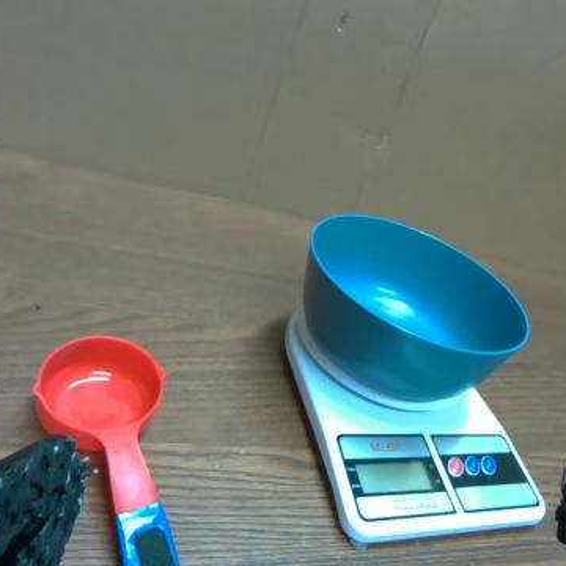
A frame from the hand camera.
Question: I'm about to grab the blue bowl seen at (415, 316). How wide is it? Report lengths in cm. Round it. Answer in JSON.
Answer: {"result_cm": 13}

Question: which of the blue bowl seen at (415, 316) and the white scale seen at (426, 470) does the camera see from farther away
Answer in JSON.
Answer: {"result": "blue bowl"}

